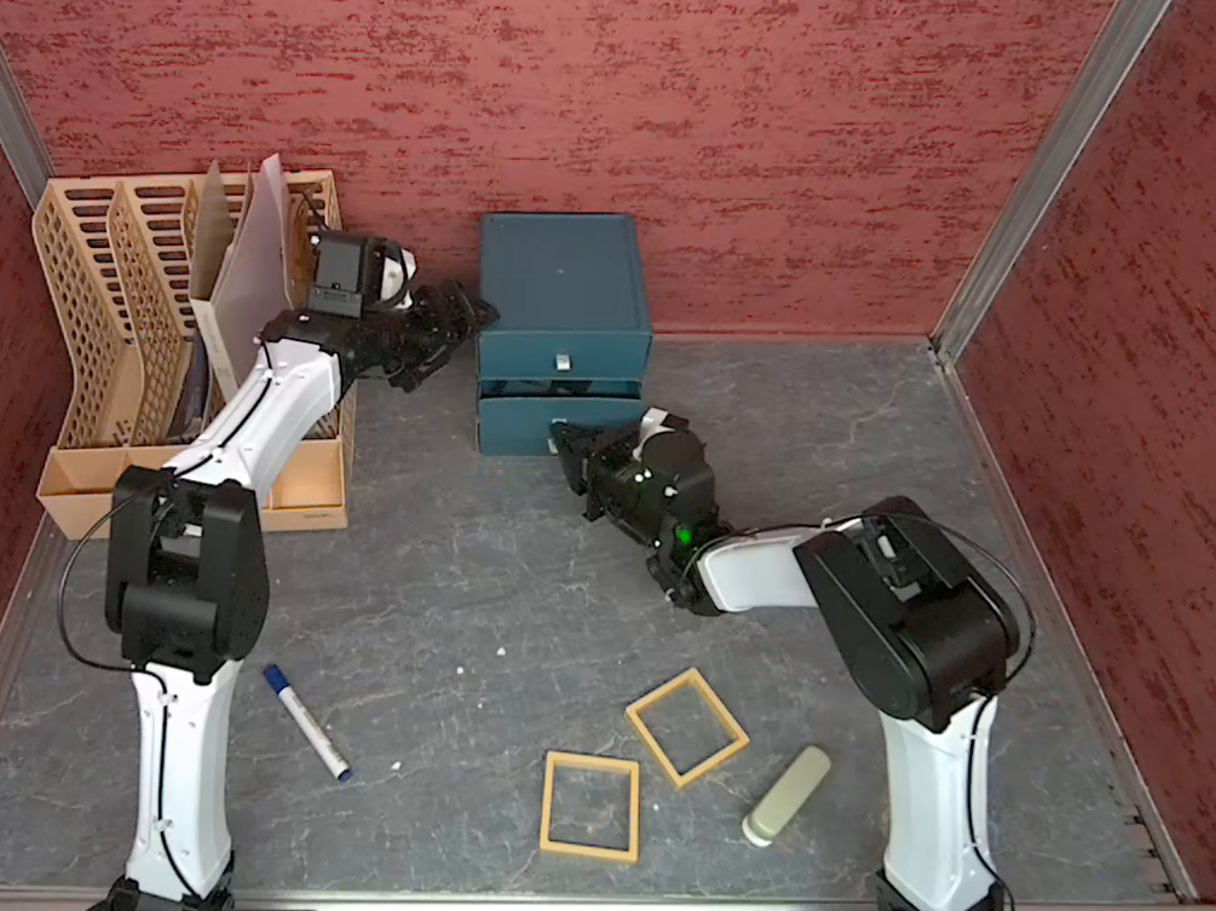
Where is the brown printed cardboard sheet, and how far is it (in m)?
(215, 215), 0.986 m
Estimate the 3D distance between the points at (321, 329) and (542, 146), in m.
0.435
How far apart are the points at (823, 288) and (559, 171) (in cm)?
41.9
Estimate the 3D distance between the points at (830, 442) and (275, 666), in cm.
73.1
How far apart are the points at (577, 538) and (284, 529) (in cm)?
34.9
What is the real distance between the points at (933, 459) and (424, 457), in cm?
64.9
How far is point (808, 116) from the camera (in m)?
1.000
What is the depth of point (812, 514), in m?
1.058
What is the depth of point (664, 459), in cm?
79.9
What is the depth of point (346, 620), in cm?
96.4
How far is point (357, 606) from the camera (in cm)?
97.5
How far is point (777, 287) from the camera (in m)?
1.208
